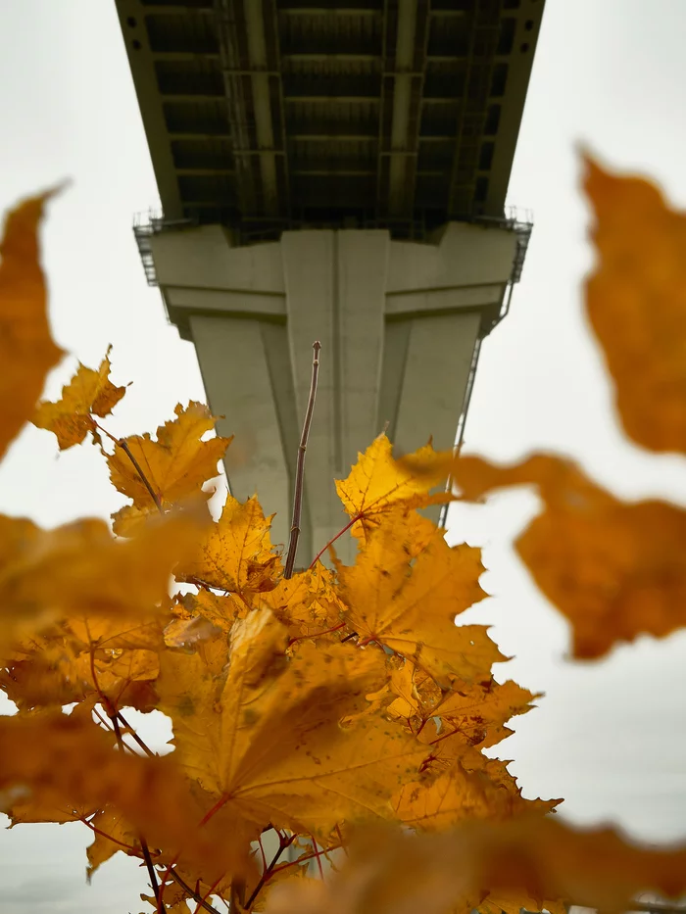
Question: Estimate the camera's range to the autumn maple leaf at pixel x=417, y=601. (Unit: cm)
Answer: 56.2cm

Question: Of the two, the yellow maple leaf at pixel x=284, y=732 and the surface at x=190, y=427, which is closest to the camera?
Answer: The yellow maple leaf at pixel x=284, y=732

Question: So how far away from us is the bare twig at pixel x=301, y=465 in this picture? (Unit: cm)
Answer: 70.0cm

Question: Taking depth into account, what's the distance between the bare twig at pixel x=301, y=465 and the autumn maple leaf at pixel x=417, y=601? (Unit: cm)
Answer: 18.1cm

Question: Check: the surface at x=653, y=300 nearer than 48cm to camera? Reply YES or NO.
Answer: YES

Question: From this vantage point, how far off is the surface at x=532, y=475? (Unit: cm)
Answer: 32.6cm

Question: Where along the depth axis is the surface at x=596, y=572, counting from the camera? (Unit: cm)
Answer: 33.1cm

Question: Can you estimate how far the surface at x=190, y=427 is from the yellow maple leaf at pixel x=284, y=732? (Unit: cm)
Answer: 33.1cm

